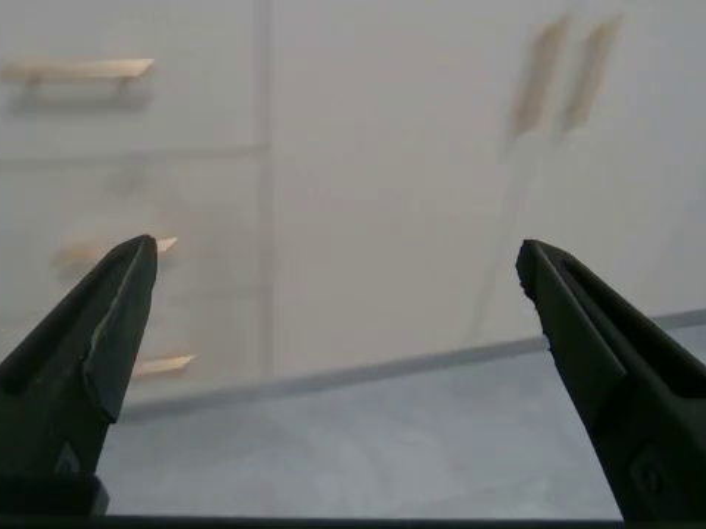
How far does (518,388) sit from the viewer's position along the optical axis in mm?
1067

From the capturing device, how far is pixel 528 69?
2.274ft

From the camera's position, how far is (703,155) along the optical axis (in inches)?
35.96

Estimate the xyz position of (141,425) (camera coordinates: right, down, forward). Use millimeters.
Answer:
(-408, 312, 892)

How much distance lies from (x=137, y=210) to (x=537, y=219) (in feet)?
2.195

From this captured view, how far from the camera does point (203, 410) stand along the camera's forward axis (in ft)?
3.043

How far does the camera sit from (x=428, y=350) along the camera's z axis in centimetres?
102.3

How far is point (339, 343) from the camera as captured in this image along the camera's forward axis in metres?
0.907

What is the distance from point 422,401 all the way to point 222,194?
61.8 centimetres

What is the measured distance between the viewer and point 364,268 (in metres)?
0.818

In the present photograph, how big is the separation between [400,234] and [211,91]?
0.381 meters

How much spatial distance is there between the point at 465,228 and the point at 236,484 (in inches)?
23.59

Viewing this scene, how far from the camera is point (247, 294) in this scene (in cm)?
75.7

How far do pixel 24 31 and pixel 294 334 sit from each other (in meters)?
0.581

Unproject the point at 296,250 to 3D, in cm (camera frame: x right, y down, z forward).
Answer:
(-8.9, -2.2, 74.3)

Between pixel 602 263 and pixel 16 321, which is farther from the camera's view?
pixel 602 263

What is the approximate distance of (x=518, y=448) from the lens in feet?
3.121

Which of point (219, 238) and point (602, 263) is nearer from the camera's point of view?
point (219, 238)

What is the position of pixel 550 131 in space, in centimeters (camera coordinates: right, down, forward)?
(30.2, -20.5, 77.3)

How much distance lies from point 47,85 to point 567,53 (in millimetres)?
662
